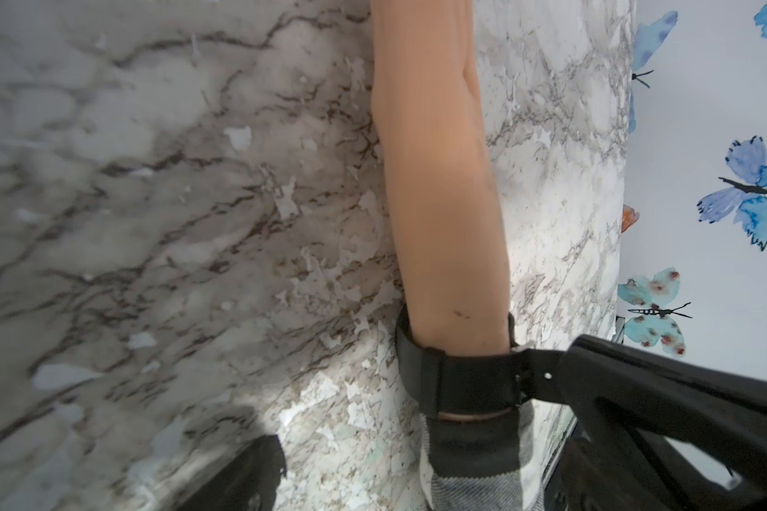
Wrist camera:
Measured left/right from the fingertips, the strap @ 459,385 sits 1.5 cm right.
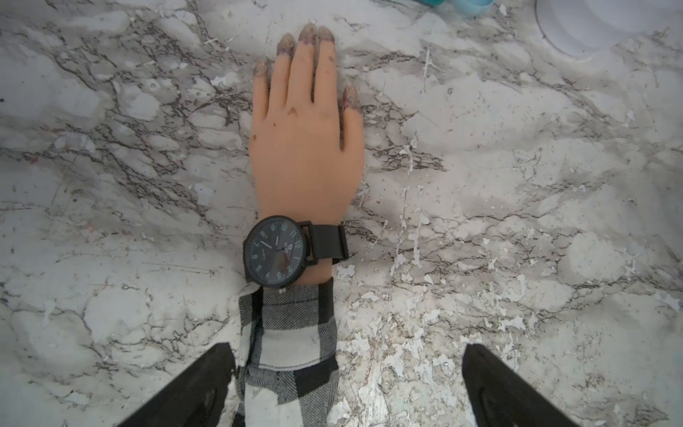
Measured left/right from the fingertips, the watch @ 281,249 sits 3.7 cm left.
